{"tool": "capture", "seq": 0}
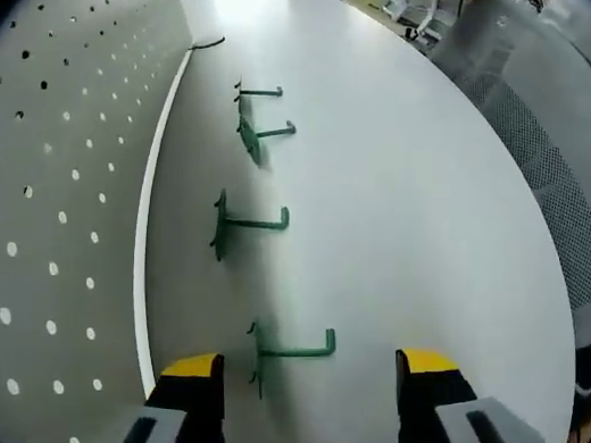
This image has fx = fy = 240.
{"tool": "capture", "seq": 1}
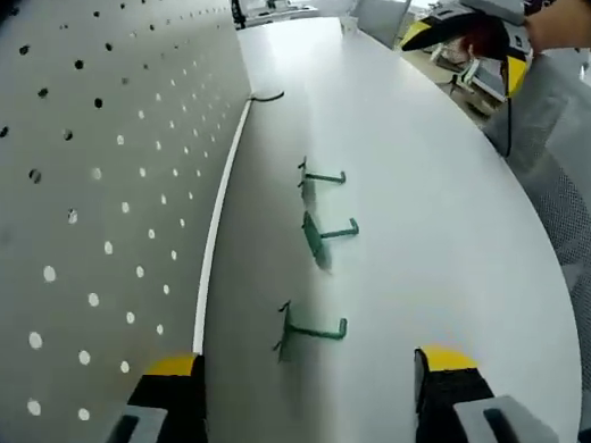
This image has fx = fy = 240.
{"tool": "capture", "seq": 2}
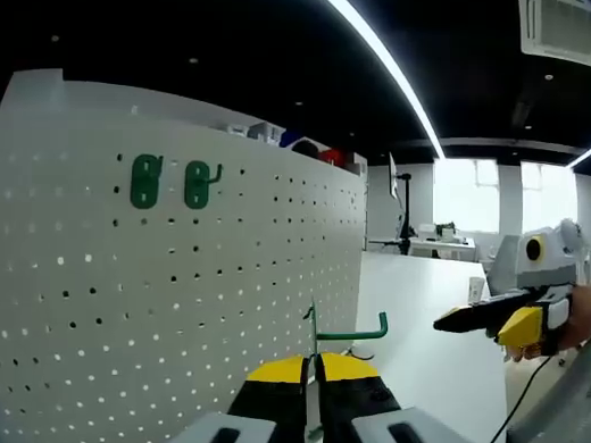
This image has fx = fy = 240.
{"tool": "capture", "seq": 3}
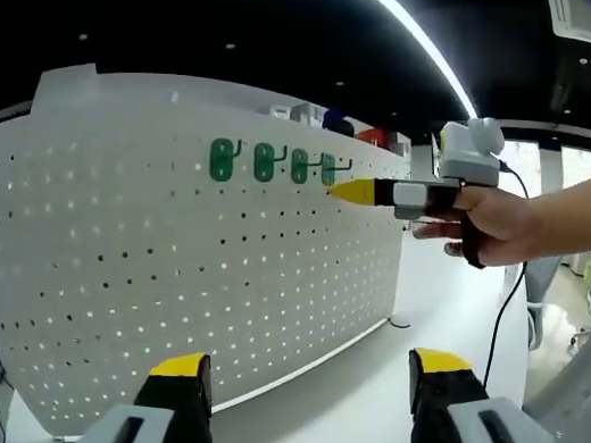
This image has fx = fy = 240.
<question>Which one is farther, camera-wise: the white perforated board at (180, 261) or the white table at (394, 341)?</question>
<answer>The white table</answer>
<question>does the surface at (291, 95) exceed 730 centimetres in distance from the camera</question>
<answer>No</answer>
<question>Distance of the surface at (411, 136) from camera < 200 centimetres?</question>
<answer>No</answer>
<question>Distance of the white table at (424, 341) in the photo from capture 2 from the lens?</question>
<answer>46.8 centimetres</answer>
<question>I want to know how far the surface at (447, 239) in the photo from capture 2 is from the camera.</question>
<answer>330.1 centimetres</answer>
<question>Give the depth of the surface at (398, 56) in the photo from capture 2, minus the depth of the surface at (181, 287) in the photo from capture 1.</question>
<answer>204.2 centimetres</answer>
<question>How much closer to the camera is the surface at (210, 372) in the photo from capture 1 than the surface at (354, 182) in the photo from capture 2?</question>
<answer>30.2 centimetres</answer>
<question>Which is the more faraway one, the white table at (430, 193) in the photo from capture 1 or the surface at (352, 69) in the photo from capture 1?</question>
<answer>The surface at (352, 69) in the photo from capture 1</answer>
